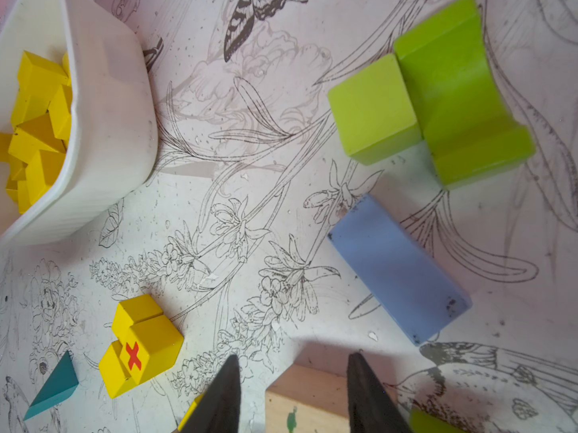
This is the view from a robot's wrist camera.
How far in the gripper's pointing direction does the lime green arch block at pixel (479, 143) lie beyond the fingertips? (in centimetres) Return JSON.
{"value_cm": 3.2}
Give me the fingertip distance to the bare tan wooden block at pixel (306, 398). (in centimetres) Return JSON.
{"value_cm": 4.7}
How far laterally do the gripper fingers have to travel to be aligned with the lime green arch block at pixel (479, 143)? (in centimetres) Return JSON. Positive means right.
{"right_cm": 6.4}
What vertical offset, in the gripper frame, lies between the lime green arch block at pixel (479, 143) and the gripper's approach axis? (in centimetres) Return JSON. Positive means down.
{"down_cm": -6.8}
